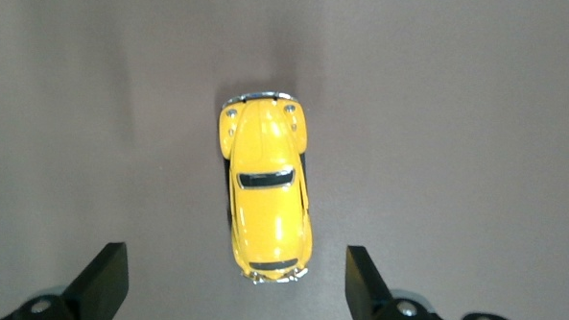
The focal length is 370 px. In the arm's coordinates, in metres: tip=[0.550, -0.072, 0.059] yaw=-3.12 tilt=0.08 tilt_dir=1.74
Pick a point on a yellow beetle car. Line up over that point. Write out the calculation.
Yellow beetle car: pixel (263, 125)
Going straight down, the gripper lands at: (242, 219)
Error right in the image ≈ 0.012 m
Error up in the image ≈ 0.049 m
Image right, in the arm's axes = (cos(yaw), sin(yaw)) = (cos(-3.12), sin(-3.12)) = (-1.000, -0.022)
Image up, in the arm's axes = (-sin(yaw), cos(yaw)) = (0.022, -1.000)
Move = error right × image right + error up × image up = 0.012 × (-1.000, -0.022) + 0.049 × (0.022, -1.000) = (-0.011, -0.049) m
Goal = tip + move = (0.550, -0.072) + (-0.011, -0.049) = (0.539, -0.121) m
Length of the move = √((-0.011)² + (-0.049)²) = 0.050 m
Lined up to begin with (within 0.02 m)? 0.050 ≥ 0.02, so no
